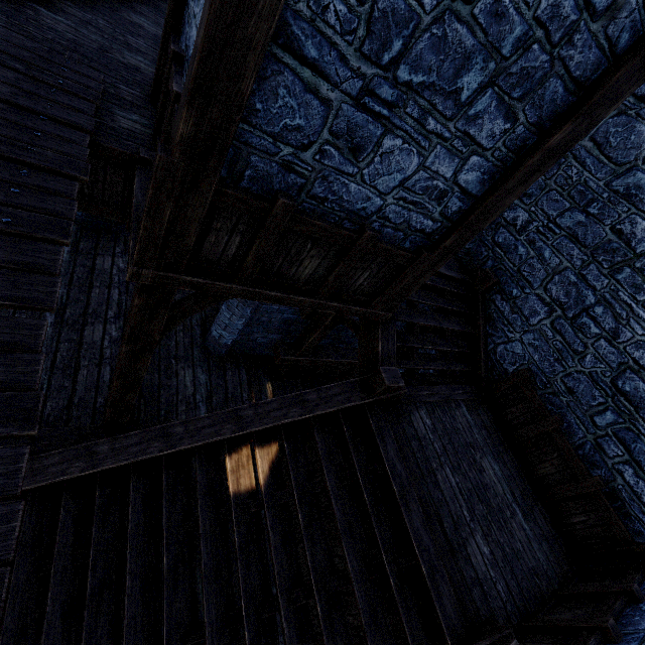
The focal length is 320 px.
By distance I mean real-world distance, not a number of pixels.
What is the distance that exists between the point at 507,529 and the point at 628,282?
434 centimetres

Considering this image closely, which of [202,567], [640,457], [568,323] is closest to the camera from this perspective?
[202,567]

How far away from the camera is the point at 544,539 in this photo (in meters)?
5.15

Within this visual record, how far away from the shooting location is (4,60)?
320 centimetres

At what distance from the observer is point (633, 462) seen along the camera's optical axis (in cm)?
492

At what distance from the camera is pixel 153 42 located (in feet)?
19.3

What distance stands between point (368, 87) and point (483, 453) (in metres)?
5.73

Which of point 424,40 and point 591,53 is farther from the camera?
point 591,53

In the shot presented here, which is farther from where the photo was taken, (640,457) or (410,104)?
(640,457)

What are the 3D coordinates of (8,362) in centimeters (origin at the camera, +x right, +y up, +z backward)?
(-174, -22, -179)

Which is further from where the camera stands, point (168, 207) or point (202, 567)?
point (202, 567)

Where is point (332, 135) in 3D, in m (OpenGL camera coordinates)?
(0.08, 1.47, -2.54)

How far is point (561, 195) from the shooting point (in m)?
6.09

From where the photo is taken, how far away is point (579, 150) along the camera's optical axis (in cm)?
593

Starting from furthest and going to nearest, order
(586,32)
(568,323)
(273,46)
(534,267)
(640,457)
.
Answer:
(534,267) → (568,323) → (640,457) → (586,32) → (273,46)

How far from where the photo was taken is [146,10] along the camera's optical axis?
668cm

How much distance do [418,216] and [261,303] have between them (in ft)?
12.4

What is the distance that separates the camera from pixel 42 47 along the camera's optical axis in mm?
3670

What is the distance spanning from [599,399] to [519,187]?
4.16m

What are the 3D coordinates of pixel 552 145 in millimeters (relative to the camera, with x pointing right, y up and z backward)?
(2169, 1666, -3037)

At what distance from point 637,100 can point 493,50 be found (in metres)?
5.26

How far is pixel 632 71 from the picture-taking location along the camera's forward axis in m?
2.63

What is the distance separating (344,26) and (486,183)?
7.03ft
